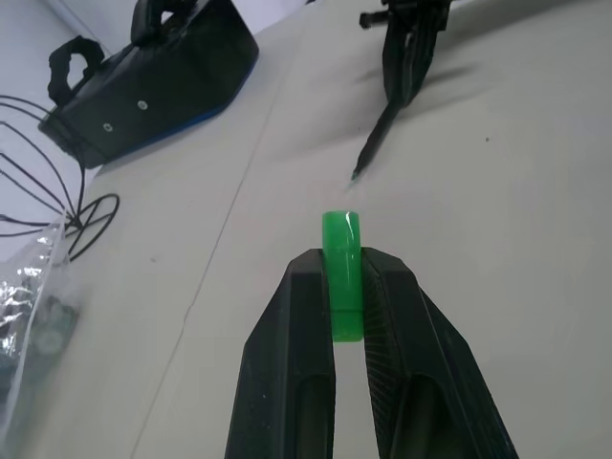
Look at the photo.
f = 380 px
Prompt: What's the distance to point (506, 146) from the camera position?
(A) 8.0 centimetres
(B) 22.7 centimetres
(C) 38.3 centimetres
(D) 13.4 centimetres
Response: B

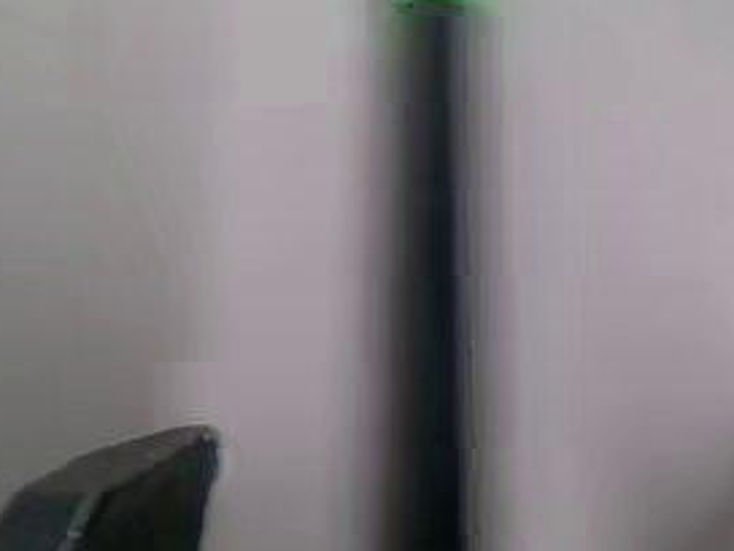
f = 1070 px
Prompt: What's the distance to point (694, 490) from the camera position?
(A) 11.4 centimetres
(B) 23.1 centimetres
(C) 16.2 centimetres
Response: A

